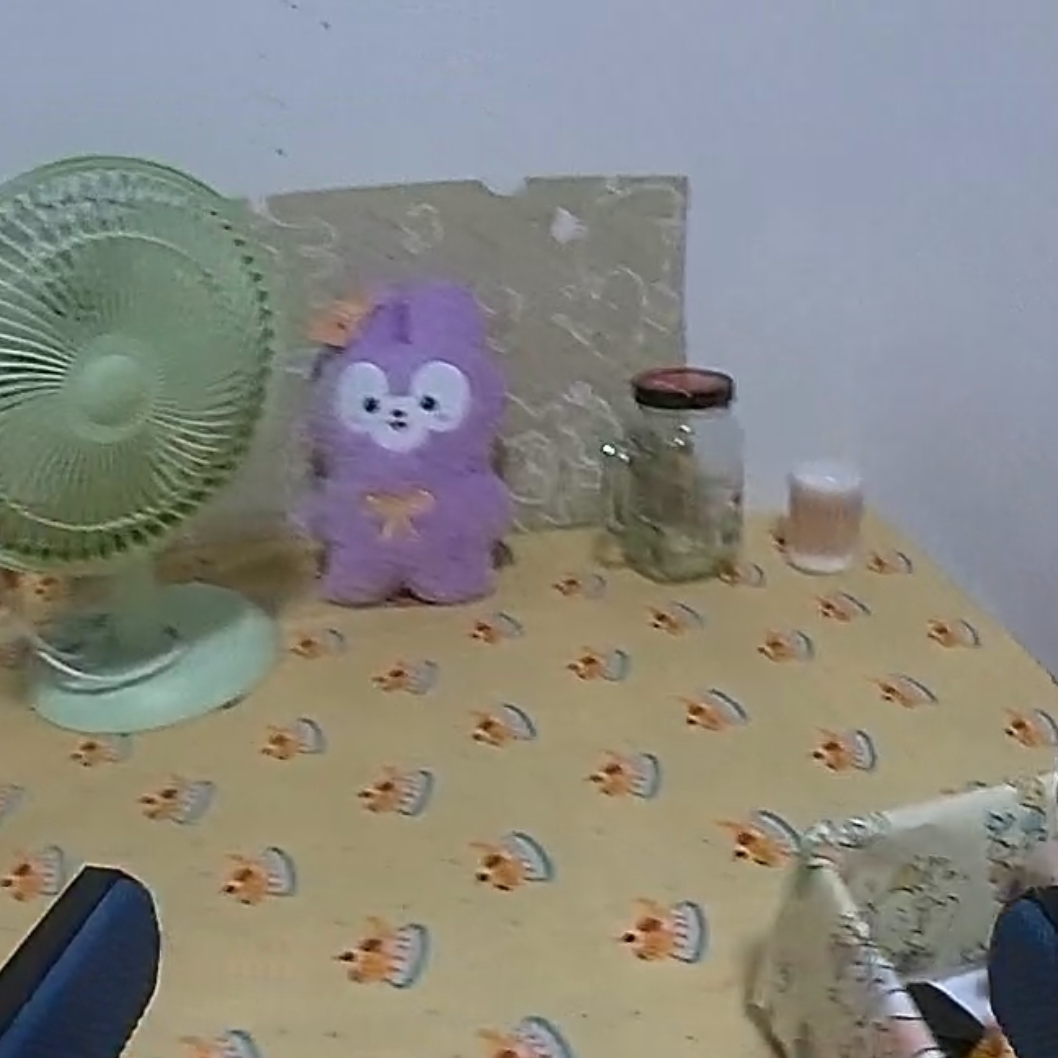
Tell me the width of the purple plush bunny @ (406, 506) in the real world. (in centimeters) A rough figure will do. 12 centimeters.
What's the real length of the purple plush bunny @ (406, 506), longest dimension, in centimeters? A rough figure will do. 22 centimeters.
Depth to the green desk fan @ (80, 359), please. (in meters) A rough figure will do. 0.43 meters.
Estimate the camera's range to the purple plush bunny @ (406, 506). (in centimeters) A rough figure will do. 66 centimeters.
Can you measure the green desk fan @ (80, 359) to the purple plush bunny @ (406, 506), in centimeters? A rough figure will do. 27 centimeters.
